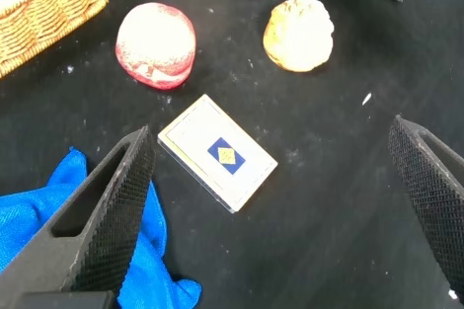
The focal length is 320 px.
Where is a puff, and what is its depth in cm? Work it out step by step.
Position in the image: (300, 35)
Opposite edges: (264, 34), (332, 34)
Span in the image = 332 - 264 = 68 px
Actual span ~ 7.3 cm
Depth = focal length * actual span / span in the image = 320 * 7.3 / 68 = 34.4 cm
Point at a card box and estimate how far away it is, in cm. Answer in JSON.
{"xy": [219, 152], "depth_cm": 28.9}
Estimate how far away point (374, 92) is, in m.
0.390
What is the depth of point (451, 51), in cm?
45.7
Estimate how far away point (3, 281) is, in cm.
6.4
